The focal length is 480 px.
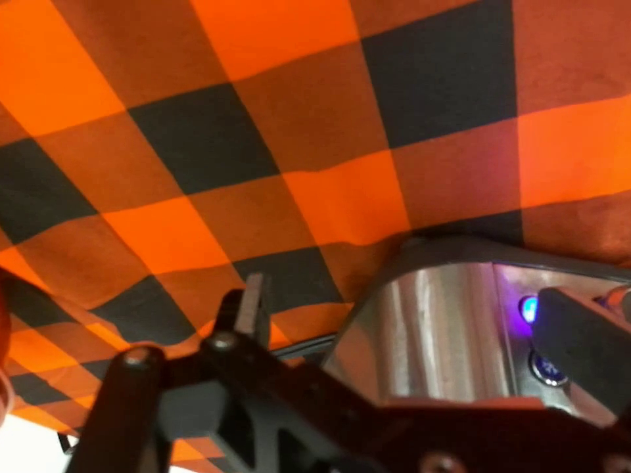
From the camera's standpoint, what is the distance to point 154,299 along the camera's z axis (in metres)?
0.224

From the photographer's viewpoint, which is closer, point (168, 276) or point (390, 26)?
point (390, 26)

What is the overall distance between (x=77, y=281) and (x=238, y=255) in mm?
75

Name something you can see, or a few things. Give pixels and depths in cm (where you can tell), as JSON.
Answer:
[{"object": "lit blue button", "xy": [529, 309], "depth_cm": 16.5}, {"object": "toaster", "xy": [440, 328]}]

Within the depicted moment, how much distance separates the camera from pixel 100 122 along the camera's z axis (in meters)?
0.161

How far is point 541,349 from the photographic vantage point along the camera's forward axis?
6.15 inches

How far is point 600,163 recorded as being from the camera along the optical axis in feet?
0.508

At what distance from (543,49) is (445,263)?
0.241 feet

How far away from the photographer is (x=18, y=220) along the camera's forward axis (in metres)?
0.190

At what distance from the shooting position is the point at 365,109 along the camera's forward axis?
0.487 ft

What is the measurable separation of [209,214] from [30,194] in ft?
0.225

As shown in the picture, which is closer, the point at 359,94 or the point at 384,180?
the point at 359,94

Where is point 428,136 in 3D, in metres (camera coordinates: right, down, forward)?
(0.036, -0.032, 0.153)

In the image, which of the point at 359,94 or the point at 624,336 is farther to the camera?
the point at 359,94

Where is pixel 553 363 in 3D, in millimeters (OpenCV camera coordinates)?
(72, 38, 147)

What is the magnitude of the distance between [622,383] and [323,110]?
4.11 inches

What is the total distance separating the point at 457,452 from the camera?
0.257 feet

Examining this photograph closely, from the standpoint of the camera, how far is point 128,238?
0.199 meters
